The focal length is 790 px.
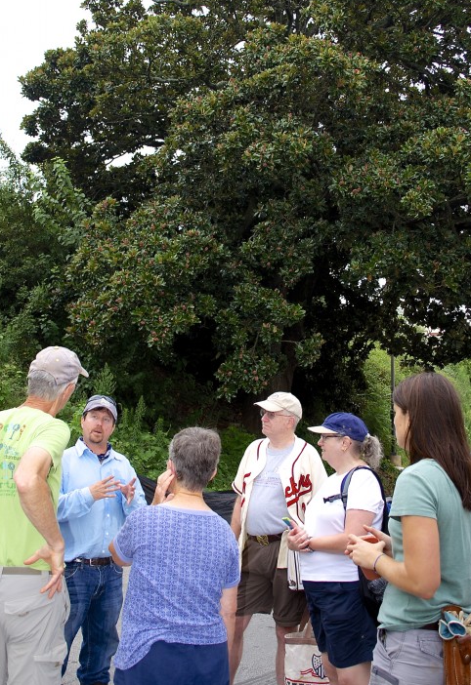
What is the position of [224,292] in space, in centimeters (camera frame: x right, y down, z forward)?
(-20, -90, 1408)

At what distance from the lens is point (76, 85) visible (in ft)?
55.0

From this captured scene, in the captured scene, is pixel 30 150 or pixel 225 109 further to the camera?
pixel 30 150

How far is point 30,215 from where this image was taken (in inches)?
658

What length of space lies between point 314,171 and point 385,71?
110 inches

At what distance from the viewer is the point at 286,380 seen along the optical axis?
51.3 feet

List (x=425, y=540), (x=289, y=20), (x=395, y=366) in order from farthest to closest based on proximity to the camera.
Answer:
1. (x=395, y=366)
2. (x=289, y=20)
3. (x=425, y=540)

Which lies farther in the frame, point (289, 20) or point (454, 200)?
point (289, 20)

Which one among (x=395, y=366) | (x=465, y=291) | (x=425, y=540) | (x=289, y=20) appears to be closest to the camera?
(x=425, y=540)

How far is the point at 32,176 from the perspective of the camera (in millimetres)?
16524

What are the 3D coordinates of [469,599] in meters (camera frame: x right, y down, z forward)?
(0.87, 0.95, 2.98)

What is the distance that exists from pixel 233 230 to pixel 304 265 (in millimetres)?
1751

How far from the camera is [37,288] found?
15372 millimetres

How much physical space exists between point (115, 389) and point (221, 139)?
5143mm

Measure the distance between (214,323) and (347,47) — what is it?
5678mm

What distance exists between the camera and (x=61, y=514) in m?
4.38

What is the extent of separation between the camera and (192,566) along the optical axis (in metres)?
3.02

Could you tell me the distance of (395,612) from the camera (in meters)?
2.95

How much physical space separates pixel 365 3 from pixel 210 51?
3.18 m

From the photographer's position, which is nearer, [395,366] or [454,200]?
[454,200]

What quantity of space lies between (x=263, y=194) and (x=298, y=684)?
10.5 m

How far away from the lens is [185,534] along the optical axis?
304 centimetres

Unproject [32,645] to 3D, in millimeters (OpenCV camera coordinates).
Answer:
(-849, 1268, 3390)
